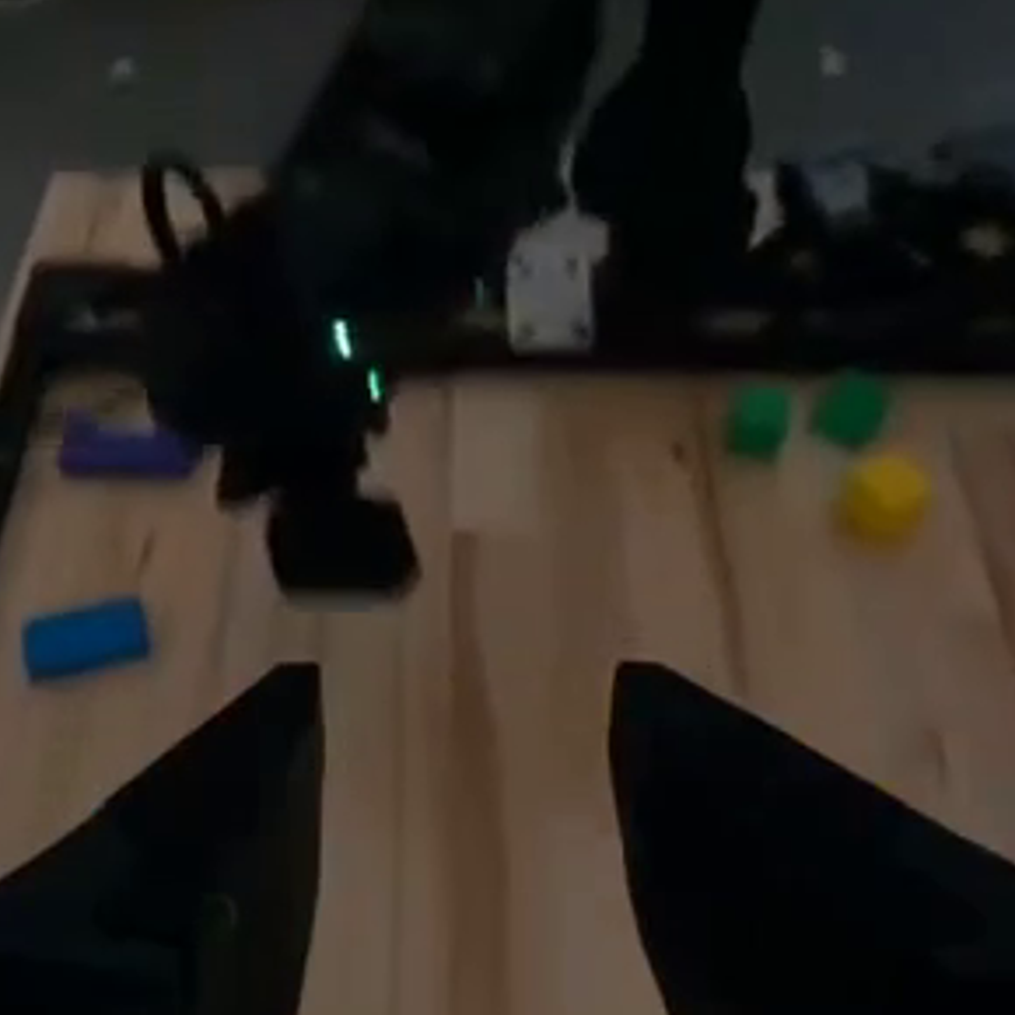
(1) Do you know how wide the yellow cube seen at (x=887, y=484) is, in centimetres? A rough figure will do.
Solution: Looks like 4 cm.
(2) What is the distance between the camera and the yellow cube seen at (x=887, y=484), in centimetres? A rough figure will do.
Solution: Close to 59 cm.
